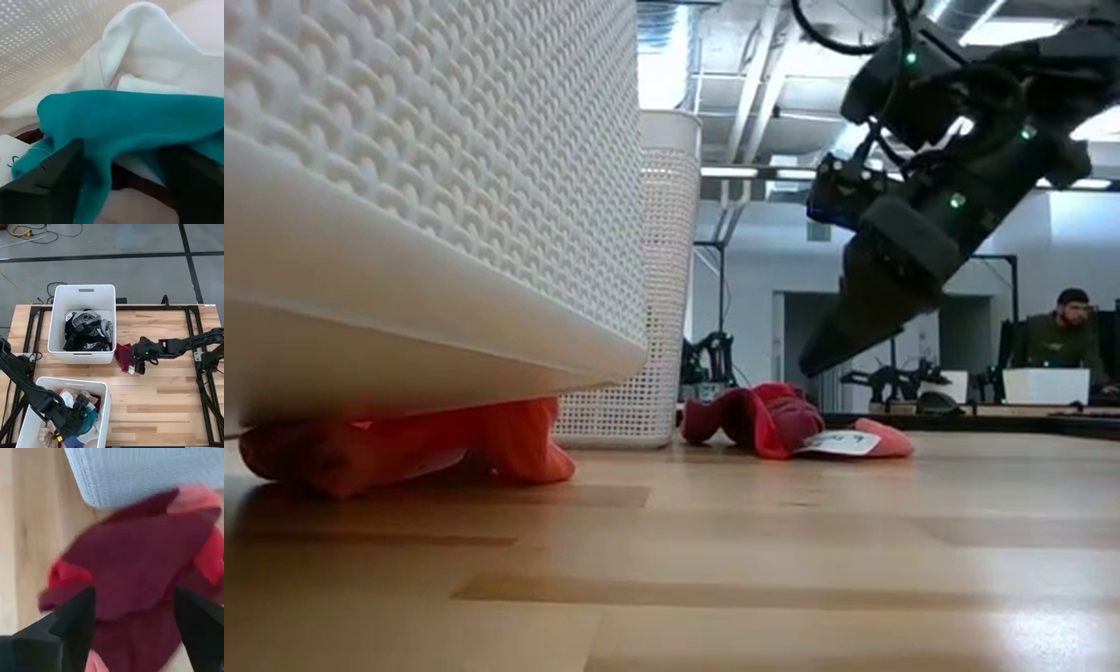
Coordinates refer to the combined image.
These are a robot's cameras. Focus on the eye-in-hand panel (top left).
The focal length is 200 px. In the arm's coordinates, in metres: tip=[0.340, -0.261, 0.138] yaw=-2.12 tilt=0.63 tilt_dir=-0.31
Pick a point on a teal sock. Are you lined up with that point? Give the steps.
Teal sock: pixel (151, 126)
Going straight down, the gripper lands at: (121, 148)
Offset right in the picture ≈ 0.016 m
Offset up in the picture ≈ 0.009 m
Picture right, in the arm's axes = (cos(yaw), sin(yaw)) = (cos(-2.12), sin(-2.12)) = (-0.522, -0.853)
Picture up, in the arm's axes = (-sin(yaw), cos(yaw)) = (0.853, -0.522)
Move = offset right · picture right + offset up · picture up = 0.016 · (-0.522, -0.853) + 0.009 · (0.853, -0.522) = (-0.001, -0.018) m
Goal = tip + move = (0.340, -0.261) + (-0.001, -0.018) = (0.339, -0.279) m
Length of the move = √((-0.001)² + (-0.018)²) = 0.018 m
Lined up (within 0.02 m)? 0.018 < 0.02, so yes
